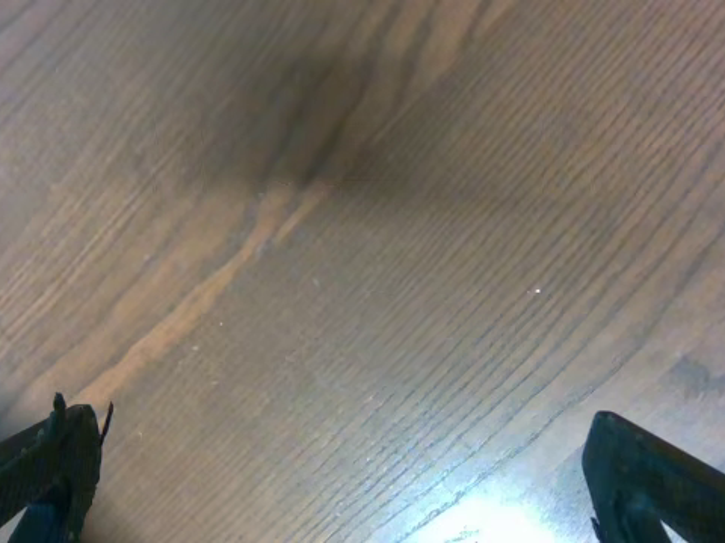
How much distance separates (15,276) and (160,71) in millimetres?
161

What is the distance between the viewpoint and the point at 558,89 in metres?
0.252

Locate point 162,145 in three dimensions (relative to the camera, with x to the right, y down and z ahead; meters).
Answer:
(-0.121, -0.076, 0.290)

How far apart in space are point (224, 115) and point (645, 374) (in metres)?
0.262

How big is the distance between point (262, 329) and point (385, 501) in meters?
0.112

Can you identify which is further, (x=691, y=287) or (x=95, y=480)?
(x=691, y=287)

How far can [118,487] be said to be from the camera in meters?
0.283

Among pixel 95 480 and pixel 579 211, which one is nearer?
pixel 95 480

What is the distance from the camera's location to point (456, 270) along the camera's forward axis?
0.256 m

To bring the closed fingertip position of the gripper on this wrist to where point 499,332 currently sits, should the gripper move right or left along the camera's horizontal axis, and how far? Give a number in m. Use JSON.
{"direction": "right", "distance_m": 0.073}

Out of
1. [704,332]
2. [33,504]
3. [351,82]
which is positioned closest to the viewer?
[33,504]

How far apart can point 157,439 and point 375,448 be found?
12.8 centimetres

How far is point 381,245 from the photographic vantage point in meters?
0.263

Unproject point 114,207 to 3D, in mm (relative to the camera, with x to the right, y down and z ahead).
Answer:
(-153, -40, 294)

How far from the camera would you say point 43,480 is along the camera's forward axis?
0.250 ft

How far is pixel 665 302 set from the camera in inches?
9.34

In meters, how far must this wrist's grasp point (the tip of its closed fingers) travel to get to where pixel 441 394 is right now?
0.167

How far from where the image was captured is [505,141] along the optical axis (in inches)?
10.04

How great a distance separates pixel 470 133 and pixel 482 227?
1.96 inches

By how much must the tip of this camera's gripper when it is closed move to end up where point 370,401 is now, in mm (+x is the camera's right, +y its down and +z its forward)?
(8, 35, 165)

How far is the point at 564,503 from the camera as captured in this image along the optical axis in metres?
0.240

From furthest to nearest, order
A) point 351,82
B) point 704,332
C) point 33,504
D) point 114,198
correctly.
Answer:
point 114,198 > point 351,82 > point 704,332 > point 33,504

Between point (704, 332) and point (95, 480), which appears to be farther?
point (704, 332)

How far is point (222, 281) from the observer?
278mm

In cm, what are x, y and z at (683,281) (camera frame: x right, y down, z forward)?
(15.1, 0.5, 23.6)

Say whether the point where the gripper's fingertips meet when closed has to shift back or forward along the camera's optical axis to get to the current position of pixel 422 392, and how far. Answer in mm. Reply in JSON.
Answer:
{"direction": "forward", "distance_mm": 160}

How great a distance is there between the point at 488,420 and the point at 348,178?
0.478 ft
